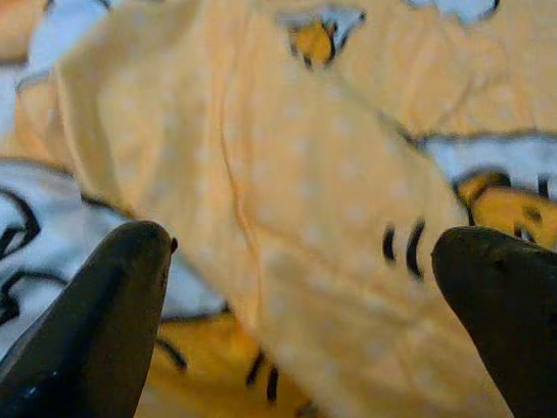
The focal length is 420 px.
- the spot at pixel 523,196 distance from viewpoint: 10.5 in
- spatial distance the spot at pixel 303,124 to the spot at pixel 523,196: 6.0 in
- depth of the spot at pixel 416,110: 12.6 in
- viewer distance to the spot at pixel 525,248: 3.1 in
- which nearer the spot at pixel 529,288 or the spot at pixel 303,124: The spot at pixel 529,288
